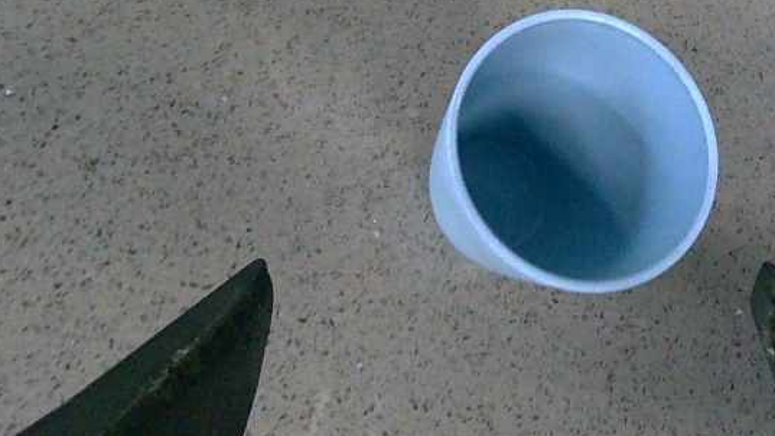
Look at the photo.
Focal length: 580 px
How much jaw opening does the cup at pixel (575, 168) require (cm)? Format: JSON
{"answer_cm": 7.5}

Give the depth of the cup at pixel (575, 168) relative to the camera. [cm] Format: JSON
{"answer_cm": 22.9}

